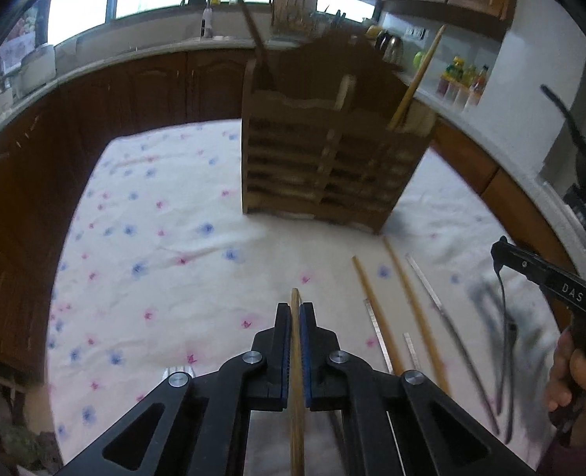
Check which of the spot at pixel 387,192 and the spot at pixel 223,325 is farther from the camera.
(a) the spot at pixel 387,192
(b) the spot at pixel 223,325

a

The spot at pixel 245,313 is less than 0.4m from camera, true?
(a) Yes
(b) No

a

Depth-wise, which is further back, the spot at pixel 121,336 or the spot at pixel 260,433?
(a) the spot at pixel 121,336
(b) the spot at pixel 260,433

a

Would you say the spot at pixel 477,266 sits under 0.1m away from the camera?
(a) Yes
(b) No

b

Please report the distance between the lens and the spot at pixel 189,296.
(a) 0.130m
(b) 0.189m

b

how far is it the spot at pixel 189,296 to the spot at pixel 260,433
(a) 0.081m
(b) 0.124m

b

